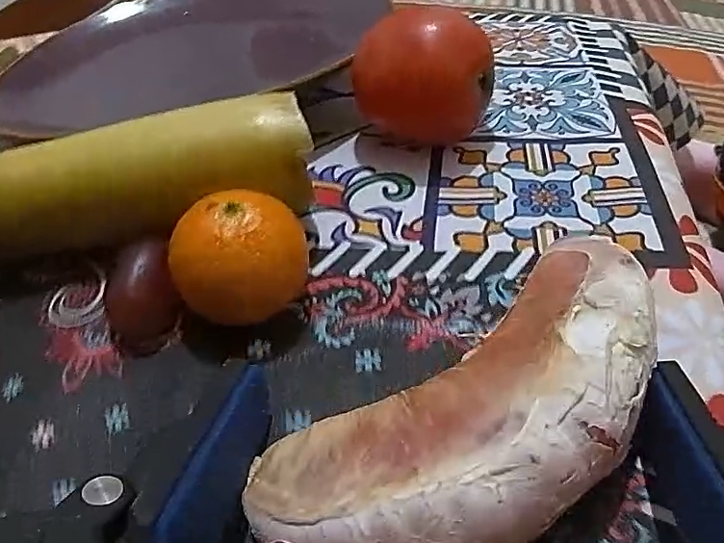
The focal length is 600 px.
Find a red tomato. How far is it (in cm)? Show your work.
Location: (425, 64)
Opposite edges: (351, 75), (493, 75)
Span in the image = 493 - 351 = 142 px
Physical span ≈ 4.6 cm
Depth = focal length · physical span / span in the image = 600 · 4.6 / 142 = 19.4 cm
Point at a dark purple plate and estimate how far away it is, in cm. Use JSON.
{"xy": [259, 34], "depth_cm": 26.9}
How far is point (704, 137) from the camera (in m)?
0.588
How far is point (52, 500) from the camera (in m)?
0.093
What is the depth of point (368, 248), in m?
0.162
